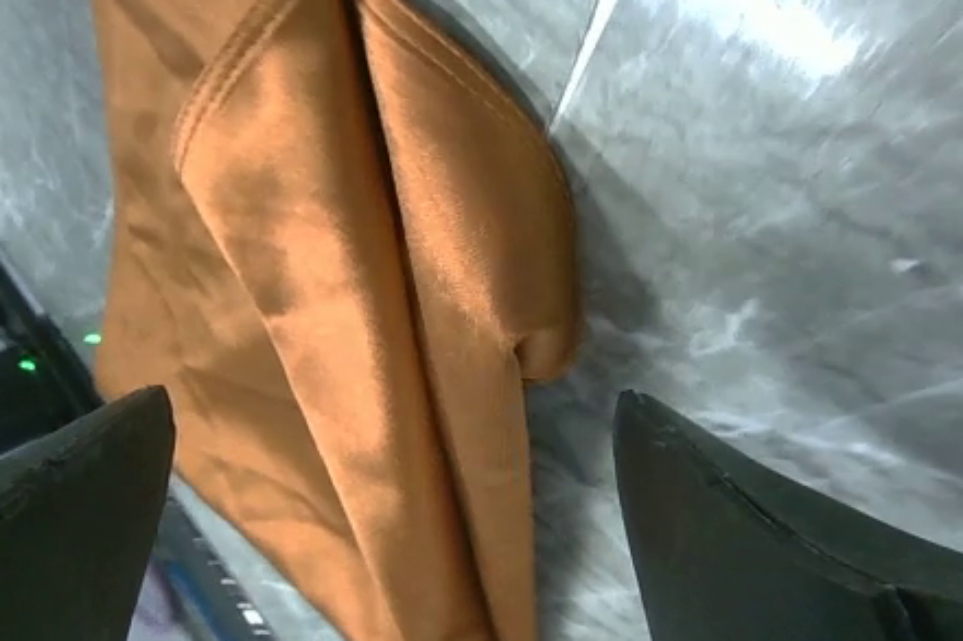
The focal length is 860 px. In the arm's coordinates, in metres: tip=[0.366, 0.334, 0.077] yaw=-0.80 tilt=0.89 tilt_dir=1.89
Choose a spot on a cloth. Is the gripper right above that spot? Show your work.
Cloth: at (346, 287)
Going straight down, the gripper lands at: (605, 296)
Error right in the image ≈ -0.055 m
Error up in the image ≈ -0.011 m
Image right, in the arm's axes = (cos(yaw), sin(yaw)) = (cos(-0.80), sin(-0.80)) = (0.697, -0.717)
Image up, in the arm's axes = (-sin(yaw), cos(yaw)) = (0.717, 0.697)
Move = error right * image right + error up * image up = -0.055 * (0.697, -0.717) + (-0.011) * (0.717, 0.697) = (-0.046, 0.032) m
Goal = tip + move = (0.366, 0.334) + (-0.046, 0.032) = (0.320, 0.366) m
Length of the move = sqrt((-0.046)^2 + 0.032^2) = 0.056 m
Lined up (within 0.02 m)? 0.056 >= 0.02, so no
